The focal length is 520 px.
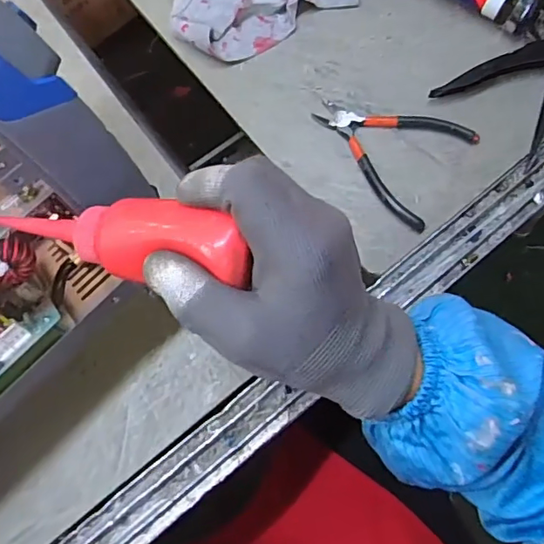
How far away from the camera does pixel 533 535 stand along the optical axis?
31.4cm

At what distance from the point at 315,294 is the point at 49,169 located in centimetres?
17.2

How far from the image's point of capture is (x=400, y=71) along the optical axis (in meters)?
0.507

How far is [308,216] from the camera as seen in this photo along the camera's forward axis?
0.755 ft

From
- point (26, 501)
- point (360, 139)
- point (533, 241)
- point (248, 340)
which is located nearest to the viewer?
point (248, 340)

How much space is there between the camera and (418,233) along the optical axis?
0.454m

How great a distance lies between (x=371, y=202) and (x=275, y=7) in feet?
0.786

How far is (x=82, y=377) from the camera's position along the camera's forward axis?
45.4cm

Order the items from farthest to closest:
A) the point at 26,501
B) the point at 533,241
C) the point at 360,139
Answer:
the point at 533,241
the point at 360,139
the point at 26,501

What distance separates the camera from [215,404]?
0.440 meters

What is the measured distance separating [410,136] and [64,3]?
1214mm

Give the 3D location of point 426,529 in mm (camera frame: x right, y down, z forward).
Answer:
(146, 236, 522)

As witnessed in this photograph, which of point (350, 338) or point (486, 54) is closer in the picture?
point (350, 338)

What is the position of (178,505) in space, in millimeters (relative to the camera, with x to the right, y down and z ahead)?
(-68, 171, 431)

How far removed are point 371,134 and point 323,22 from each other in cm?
14.6

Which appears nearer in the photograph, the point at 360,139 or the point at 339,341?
the point at 339,341

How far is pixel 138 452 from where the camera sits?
436 mm

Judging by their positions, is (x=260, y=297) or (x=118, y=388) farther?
(x=118, y=388)

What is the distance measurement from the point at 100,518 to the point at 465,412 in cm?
29.6

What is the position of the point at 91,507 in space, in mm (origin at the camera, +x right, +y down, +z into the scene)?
(-132, 171, 431)

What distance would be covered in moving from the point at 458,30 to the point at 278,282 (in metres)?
0.429

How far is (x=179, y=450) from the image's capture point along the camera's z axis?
0.438m

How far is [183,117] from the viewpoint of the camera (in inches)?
53.87
